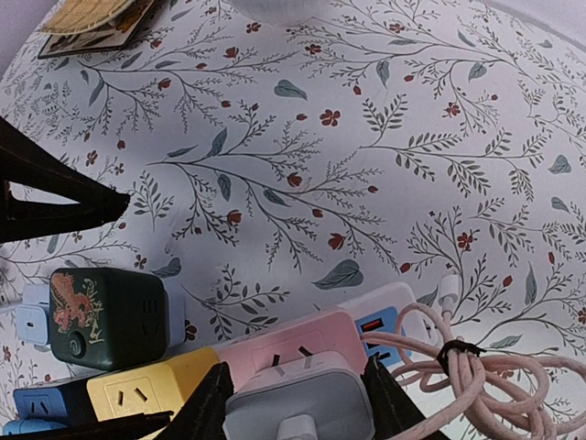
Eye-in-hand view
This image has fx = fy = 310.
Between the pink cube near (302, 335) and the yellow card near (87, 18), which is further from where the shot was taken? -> the yellow card
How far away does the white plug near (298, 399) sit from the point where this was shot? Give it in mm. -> about 80 mm
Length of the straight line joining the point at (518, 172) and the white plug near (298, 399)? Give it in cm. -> about 24.6 cm
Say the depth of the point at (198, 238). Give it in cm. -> about 23.0 cm
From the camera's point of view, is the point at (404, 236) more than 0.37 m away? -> no
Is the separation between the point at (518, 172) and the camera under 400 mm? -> yes
